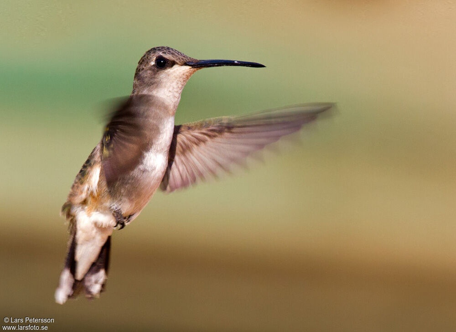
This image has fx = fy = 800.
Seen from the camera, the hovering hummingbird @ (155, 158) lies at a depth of 7 inches.
